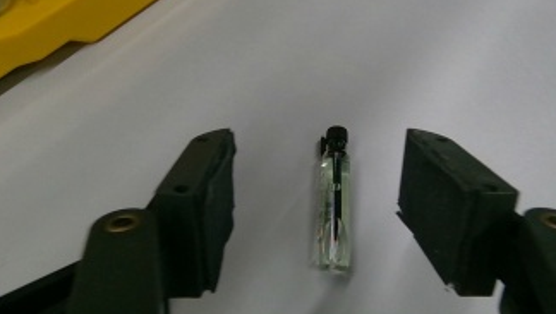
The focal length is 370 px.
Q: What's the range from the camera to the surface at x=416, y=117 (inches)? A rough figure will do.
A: 6in
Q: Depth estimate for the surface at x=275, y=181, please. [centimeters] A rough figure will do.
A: 14cm
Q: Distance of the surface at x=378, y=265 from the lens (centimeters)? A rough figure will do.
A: 12cm
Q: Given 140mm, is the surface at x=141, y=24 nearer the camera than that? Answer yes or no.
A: No
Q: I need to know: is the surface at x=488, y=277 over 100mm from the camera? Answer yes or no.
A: No
